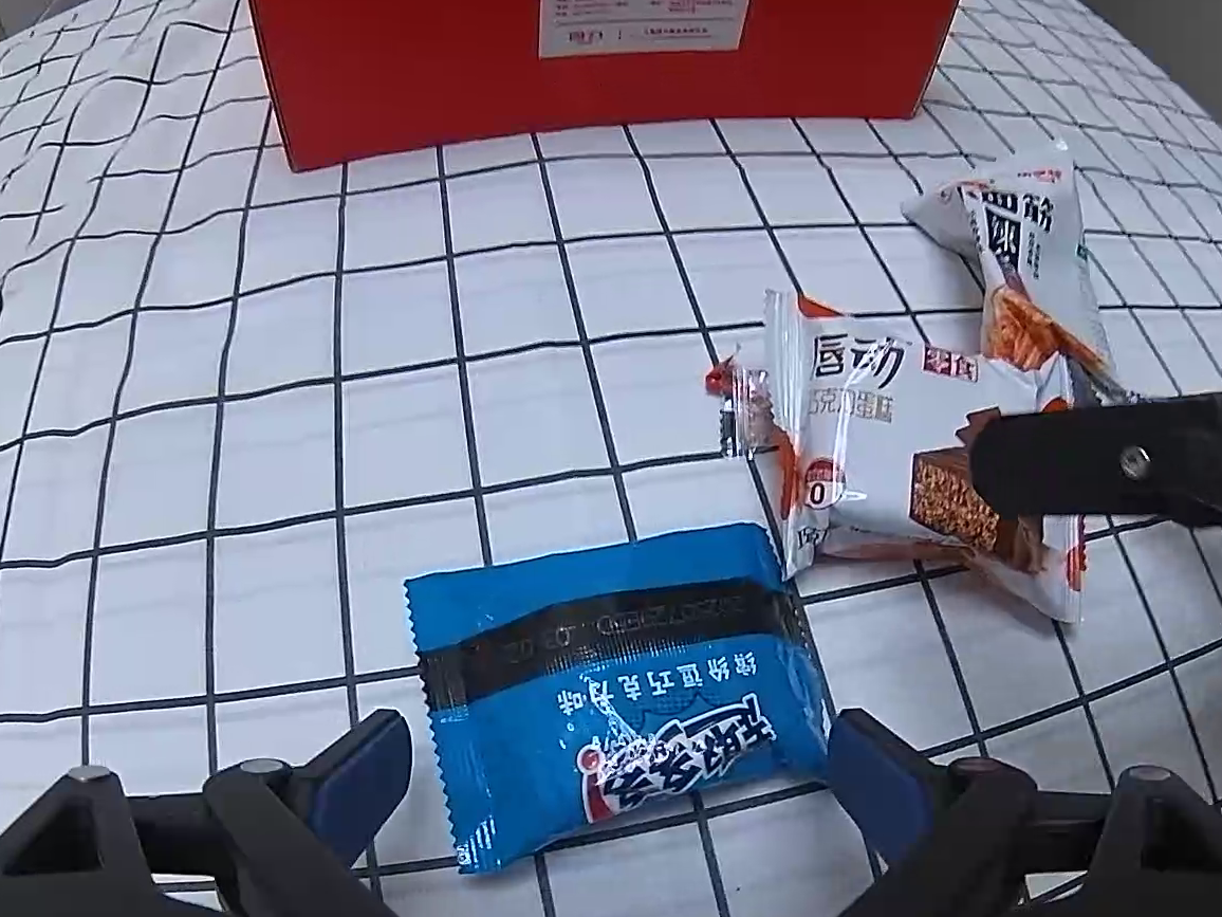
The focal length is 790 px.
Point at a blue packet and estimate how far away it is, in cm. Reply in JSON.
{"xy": [590, 684], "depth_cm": 15.9}
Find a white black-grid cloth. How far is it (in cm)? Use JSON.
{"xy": [139, 407], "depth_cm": 21.4}
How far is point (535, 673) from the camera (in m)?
0.161
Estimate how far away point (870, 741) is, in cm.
12.0
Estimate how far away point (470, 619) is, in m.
0.171
